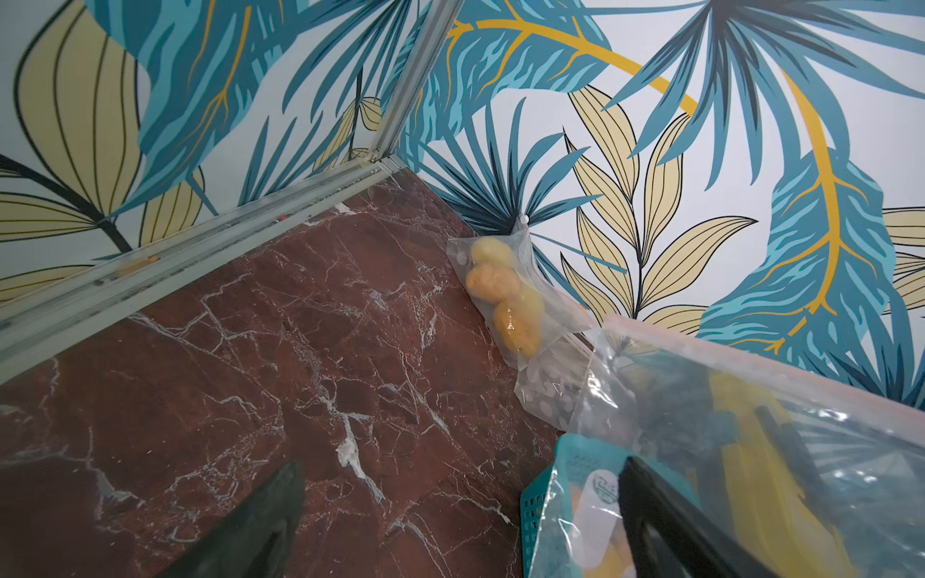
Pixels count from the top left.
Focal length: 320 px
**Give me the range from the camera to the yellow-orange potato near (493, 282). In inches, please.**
Depth: 20.7 inches.

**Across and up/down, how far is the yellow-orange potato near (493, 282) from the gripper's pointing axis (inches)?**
You'd move 2.0 inches right and 5.6 inches down.

